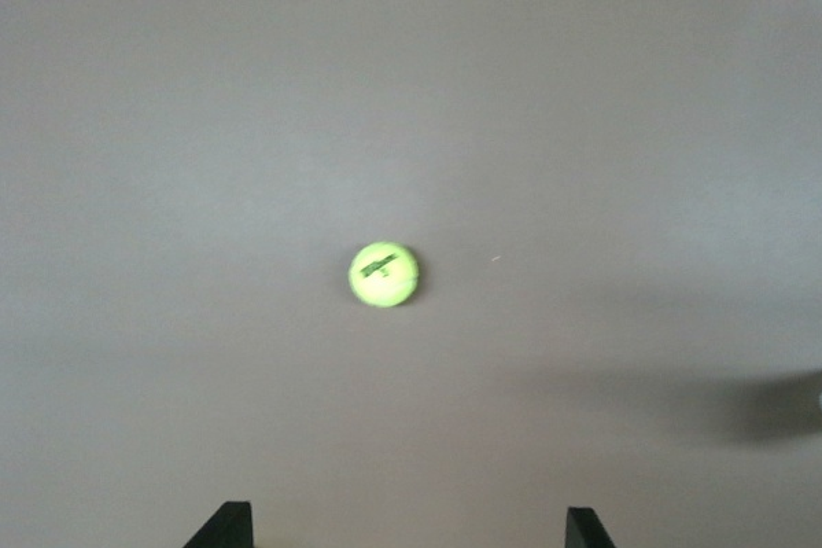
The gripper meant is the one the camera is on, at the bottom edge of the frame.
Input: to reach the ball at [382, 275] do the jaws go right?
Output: No
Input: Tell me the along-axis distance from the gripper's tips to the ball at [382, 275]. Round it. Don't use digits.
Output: Fifteen inches
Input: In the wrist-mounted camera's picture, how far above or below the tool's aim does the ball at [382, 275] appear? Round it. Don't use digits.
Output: Up four inches
